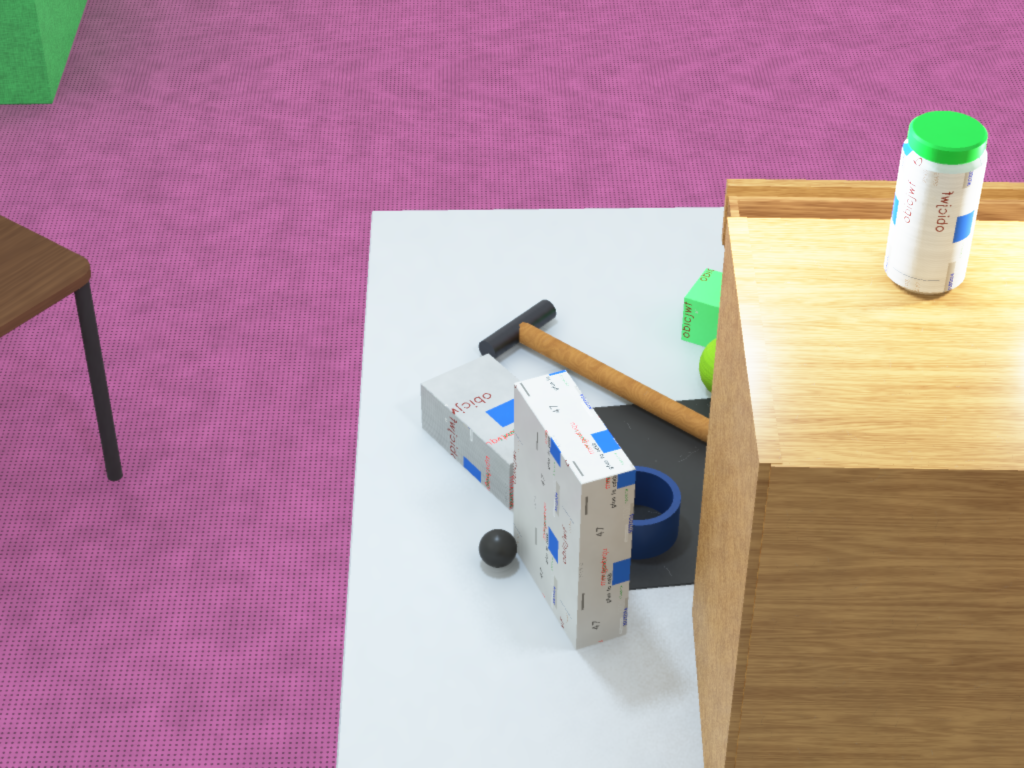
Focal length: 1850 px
In this photo, of the hammer at (589, 367) and the box at (572, 508), the one closer to the camera is the box.
Measured from the camera, the jar at (936, 202) is 1.41 m away.
The range from the camera to the ball at (497, 548) is 1.88 m.
The surface at (672, 199) appears at a camera distance of 4.04 m.
Relative to the camera, the surface at (338, 74) sits at a depth of 4.46 m.
In this image, the depth of the surface at (387, 441) is roughly 2.06 m.
The picture puts the surface at (97, 300) at a depth of 3.74 m.
